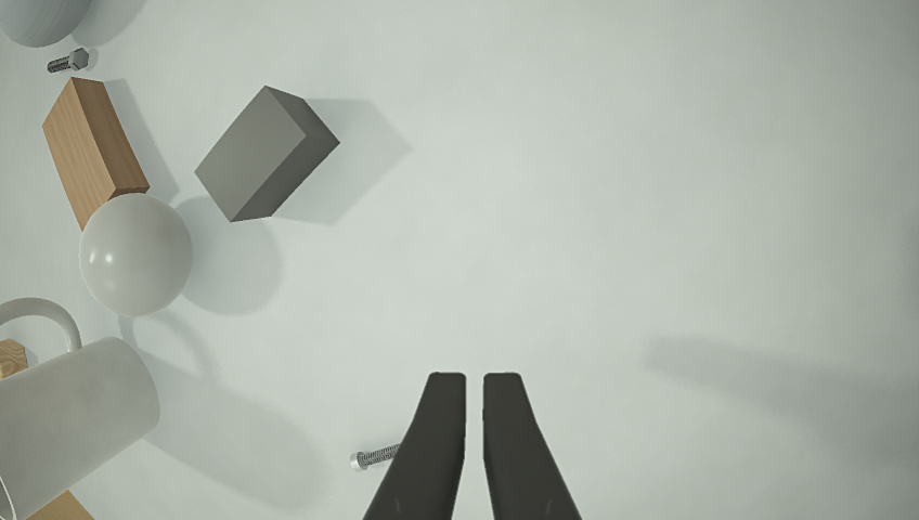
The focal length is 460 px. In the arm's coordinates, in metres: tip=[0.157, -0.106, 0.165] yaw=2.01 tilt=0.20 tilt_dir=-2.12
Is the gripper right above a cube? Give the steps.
Cube: pixel (11, 358)
Going straight down, the gripper lands at: (494, 321)
Gap right in the image ~ -0.364 m
Gap up in the image ~ -0.059 m
Image right, in the arm's axes = (cos(yaw), sin(yaw)) = (cos(2.01), sin(2.01)) = (-0.425, 0.905)
Image up, in the arm's axes = (-sin(yaw), cos(yaw)) = (-0.905, -0.425)
Move = gap right * image right + gap up * image up = -0.364 * (-0.425, 0.905) + (-0.059) * (-0.905, -0.425) = (0.208, -0.304) m
Goal = tip + move = (0.157, -0.106) + (0.208, -0.304) = (0.365, -0.410) m
Distance to move = sqrt(0.208**2 + (-0.304)**2) = 0.368 m
Lined up (within 0.02 m)? 0.368 >= 0.02, so no
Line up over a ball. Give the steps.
Ball: pixel (136, 255)
Going straight down, the gripper lands at: (494, 321)
Gap right in the image ~ -0.138 m
Gap up in the image ~ 0.031 m
Image right, in the arm's axes = (cos(yaw), sin(yaw)) = (cos(2.01), sin(2.01)) = (-0.425, 0.905)
Image up, in the arm's axes = (-sin(yaw), cos(yaw)) = (-0.905, -0.425)
Move = gap right * image right + gap up * image up = -0.138 * (-0.425, 0.905) + 0.031 * (-0.905, -0.425) = (0.031, -0.138) m
Goal = tip + move = (0.157, -0.106) + (0.031, -0.138) = (0.188, -0.244) m
Distance to move = sqrt(0.031**2 + (-0.138)**2) = 0.141 m
Lined up before the move (within 0.02 m)? 0.141 >= 0.02, so no
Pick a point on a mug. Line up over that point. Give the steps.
Mug: pixel (67, 413)
Going straight down, the gripper lands at: (494, 321)
Gap right in the image ~ -0.196 m
Gap up in the image ~ -0.045 m
Image right, in the arm's axes = (cos(yaw), sin(yaw)) = (cos(2.01), sin(2.01)) = (-0.425, 0.905)
Image up, in the arm's axes = (-sin(yaw), cos(yaw)) = (-0.905, -0.425)
Move = gap right * image right + gap up * image up = -0.196 * (-0.425, 0.905) + (-0.045) * (-0.905, -0.425) = (0.124, -0.158) m
Goal = tip + move = (0.157, -0.106) + (0.124, -0.158) = (0.281, -0.264) m
Distance to move = sqrt(0.124**2 + (-0.158)**2) = 0.201 m
Lined up before the move (within 0.02 m)? 0.201 >= 0.02, so no
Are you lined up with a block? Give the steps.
Block: pixel (264, 155)
Going straight down, the gripper lands at: (494, 321)
Gap right in the image ~ -0.080 m
Gap up in the image ~ 0.066 m
Image right, in the arm's axes = (cos(yaw), sin(yaw)) = (cos(2.01), sin(2.01)) = (-0.425, 0.905)
Image up, in the arm's axes = (-sin(yaw), cos(yaw)) = (-0.905, -0.425)
Move = gap right * image right + gap up * image up = -0.080 * (-0.425, 0.905) + 0.066 * (-0.905, -0.425) = (-0.026, -0.100) m
Goal = tip + move = (0.157, -0.106) + (-0.026, -0.100) = (0.131, -0.206) m
Distance to move = sqrt((-0.026)**2 + (-0.100)**2) = 0.103 m
Lined up (within 0.02 m)? 0.103 >= 0.02, so no
